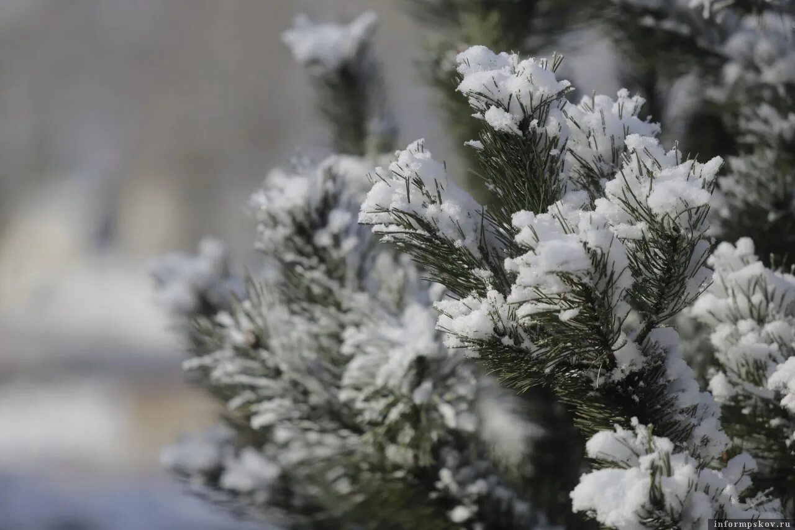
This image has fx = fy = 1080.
Say the depth of the snow-covered pine branch located at x=340, y=361. Use millimetres. Number only. -> 870
Tell me the distance from the camera to the frosted conifer foliage located at x=578, y=282. Use millimetres. Number only. -> 601
Tell me how far into the scene the surface at x=311, y=222 sits, measured from the camera. Use millimetres. Number only. -> 860
What's the depth of the surface at x=663, y=412 in this frame? Use millimetres. Number only. -> 660
the depth at the surface at x=779, y=90? Use millimetres. Number only. -> 1027
What is the direct line distance between the snow-covered pine branch located at x=340, y=361 and the frosted conifer foliage located at x=578, y=282? Use millimetres. Number only. -> 315
Checking: how far is the surface at x=737, y=20 from the surface at x=663, y=412? Use millimetres. Number only. -> 575
